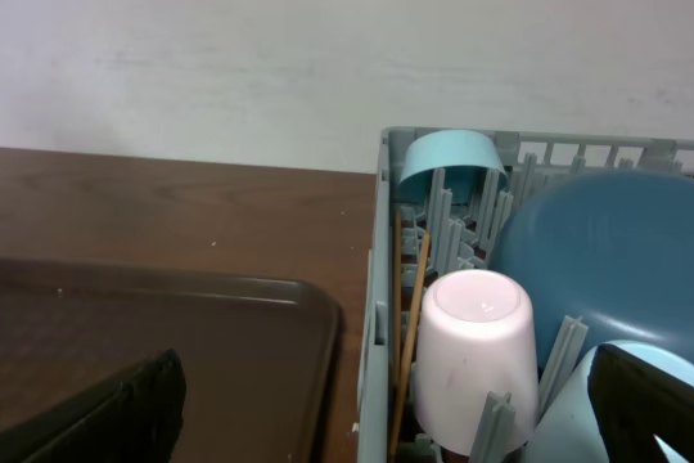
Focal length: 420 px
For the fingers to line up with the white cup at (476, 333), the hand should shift 4.7 cm to the right.
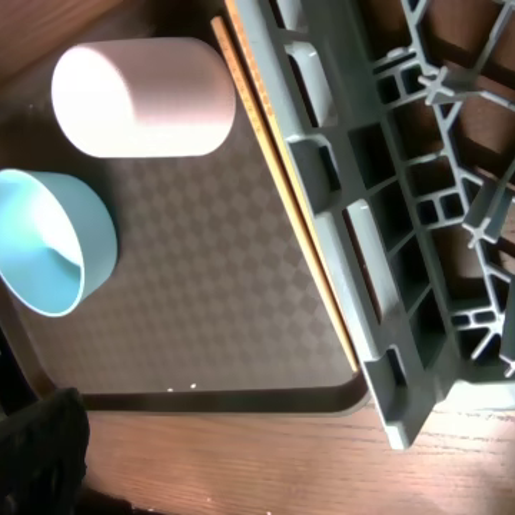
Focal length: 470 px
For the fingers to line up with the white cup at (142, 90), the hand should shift 8.2 cm to the left.
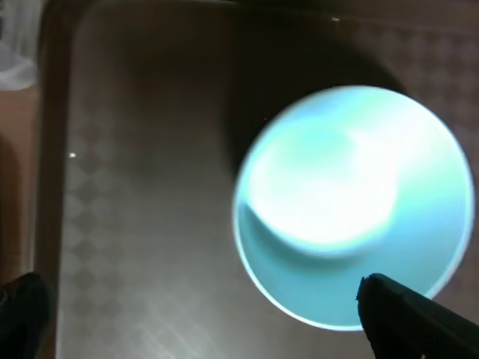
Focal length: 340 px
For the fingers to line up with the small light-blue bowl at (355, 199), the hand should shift 9.5 cm to the right.
